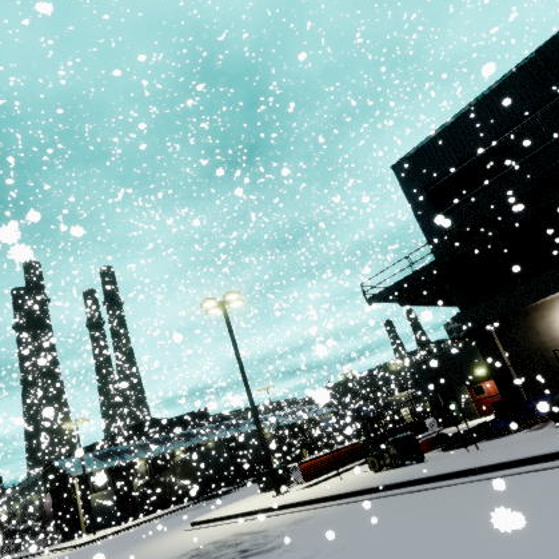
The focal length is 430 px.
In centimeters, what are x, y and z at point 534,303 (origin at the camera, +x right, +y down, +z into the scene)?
(1119, 121, 1928)

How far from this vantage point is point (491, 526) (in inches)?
259

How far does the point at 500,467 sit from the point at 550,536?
5.18m

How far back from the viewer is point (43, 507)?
44136mm

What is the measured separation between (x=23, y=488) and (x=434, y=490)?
57948 millimetres

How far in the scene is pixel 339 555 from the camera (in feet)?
24.7

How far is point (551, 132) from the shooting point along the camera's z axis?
2044 cm

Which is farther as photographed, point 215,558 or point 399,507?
point 215,558

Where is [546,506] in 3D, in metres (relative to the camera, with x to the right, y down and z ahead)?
(4.31, 3.71, 6.78)

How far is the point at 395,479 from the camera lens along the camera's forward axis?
12410 mm

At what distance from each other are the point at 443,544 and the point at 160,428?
51.0m

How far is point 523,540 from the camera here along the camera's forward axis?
18.4ft

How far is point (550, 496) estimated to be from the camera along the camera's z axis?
7183 mm

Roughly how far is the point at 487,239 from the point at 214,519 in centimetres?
1706

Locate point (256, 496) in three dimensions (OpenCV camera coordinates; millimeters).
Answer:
(-1253, 11677, 21700)

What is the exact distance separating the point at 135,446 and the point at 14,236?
50639mm

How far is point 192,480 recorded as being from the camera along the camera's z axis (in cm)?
3811

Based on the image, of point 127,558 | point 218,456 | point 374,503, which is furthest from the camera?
point 218,456

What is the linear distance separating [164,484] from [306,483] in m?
27.3

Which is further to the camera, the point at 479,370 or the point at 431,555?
the point at 479,370

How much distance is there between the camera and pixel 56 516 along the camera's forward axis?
1589 inches

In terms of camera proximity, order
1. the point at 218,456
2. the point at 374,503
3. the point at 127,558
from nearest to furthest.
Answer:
the point at 374,503
the point at 127,558
the point at 218,456

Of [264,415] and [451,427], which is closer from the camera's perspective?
[451,427]
